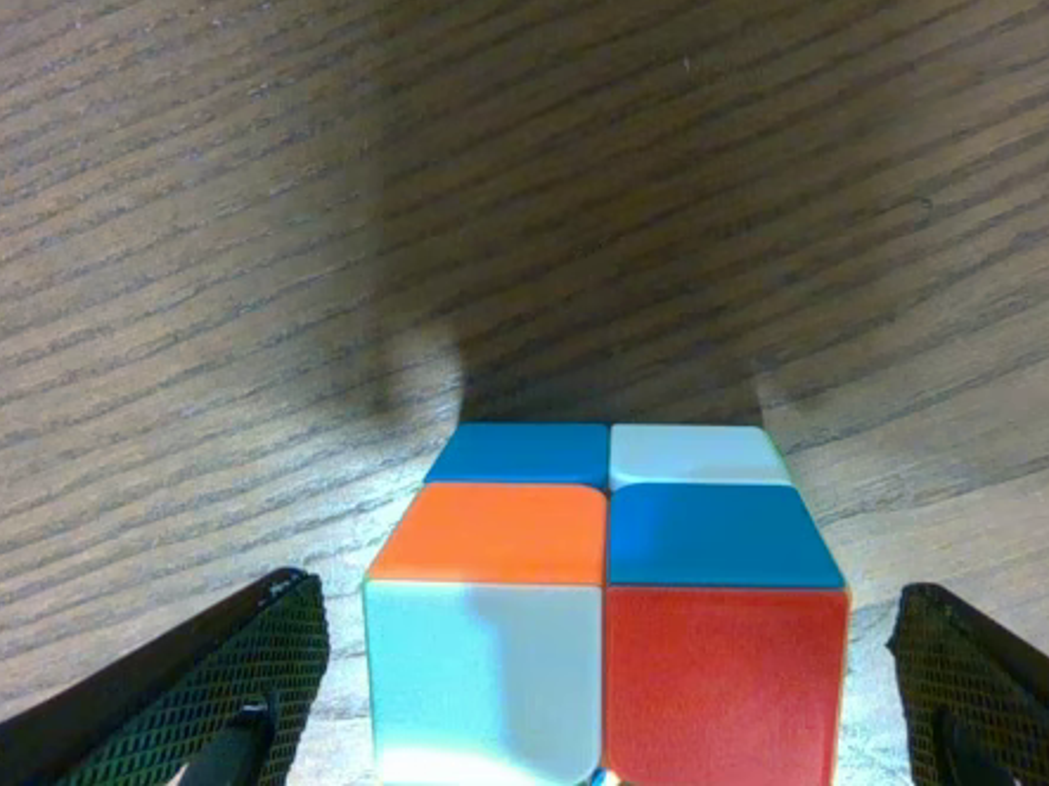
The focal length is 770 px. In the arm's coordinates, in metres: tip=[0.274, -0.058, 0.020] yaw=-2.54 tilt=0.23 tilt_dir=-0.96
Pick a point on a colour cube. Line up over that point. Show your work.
Colour cube: at (607, 635)
Where the gripper would land: (602, 638)
Error right in the image: about 0.001 m
Error up in the image: about 0.012 m
Image right, in the arm's axes = (cos(yaw), sin(yaw)) = (cos(-2.54), sin(-2.54)) = (-0.824, -0.566)
Image up, in the arm's axes = (-sin(yaw), cos(yaw)) = (0.566, -0.824)
Move = error right * image right + error up * image up = 0.001 * (-0.824, -0.566) + 0.012 * (0.566, -0.824) = (0.006, -0.010) m
Target = tip + move = (0.274, -0.058) + (0.006, -0.010) = (0.280, -0.068) m
Length of the move = sqrt(0.006^2 + (-0.010)^2) = 0.012 m
Lined up to begin with (within 0.02 m)? 0.012 < 0.02, so yes
